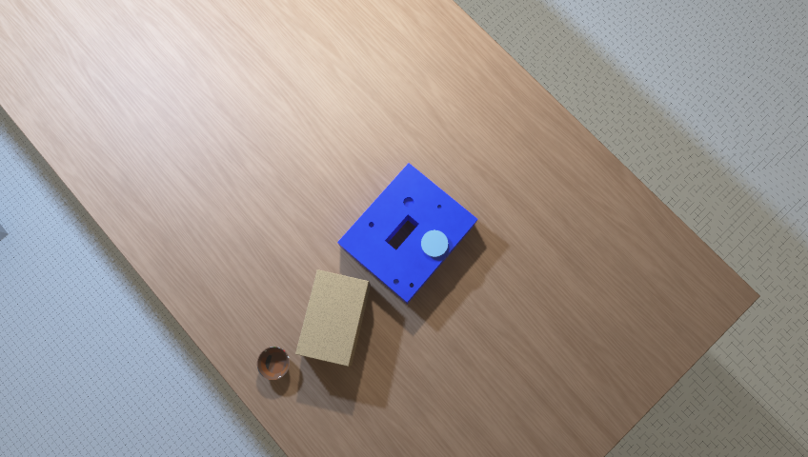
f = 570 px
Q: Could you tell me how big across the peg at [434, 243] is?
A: Approx. 49mm
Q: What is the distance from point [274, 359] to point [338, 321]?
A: Approx. 152mm
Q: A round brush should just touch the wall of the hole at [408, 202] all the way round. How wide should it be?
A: Approx. 20mm
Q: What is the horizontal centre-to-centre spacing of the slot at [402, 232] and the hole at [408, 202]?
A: Approx. 59mm
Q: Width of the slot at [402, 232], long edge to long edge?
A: Approx. 28mm
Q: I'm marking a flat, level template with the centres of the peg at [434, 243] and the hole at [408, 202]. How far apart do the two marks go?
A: Approx. 93mm
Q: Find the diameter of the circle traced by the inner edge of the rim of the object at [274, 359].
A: Approx. 57mm
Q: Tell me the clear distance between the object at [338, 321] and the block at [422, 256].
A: Approx. 17mm
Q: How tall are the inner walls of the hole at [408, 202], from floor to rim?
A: Approx. 8mm
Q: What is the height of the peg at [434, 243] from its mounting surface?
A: Approx. 8mm
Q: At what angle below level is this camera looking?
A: Approx. 78 deg
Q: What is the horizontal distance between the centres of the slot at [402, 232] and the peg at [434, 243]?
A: Approx. 64mm
